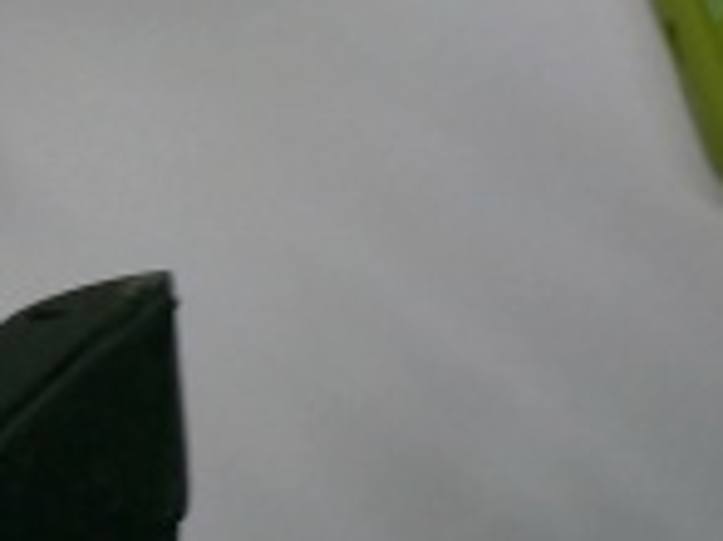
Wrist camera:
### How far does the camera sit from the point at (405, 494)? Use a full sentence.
The z-distance from the camera to the point at (405, 494) is 0.160 metres.

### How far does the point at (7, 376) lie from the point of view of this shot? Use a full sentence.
The camera is separated from the point at (7, 376) by 0.079 metres.

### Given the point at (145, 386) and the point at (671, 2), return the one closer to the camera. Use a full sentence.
Between the point at (145, 386) and the point at (671, 2), the one more in the foreground is the point at (145, 386).

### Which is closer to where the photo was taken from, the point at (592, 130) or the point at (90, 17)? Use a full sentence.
The point at (592, 130) and the point at (90, 17) differ in depth, and the closer of them is the point at (592, 130).

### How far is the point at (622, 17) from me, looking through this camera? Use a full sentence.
Judging by eye, the point at (622, 17) is 0.196 metres from the camera.

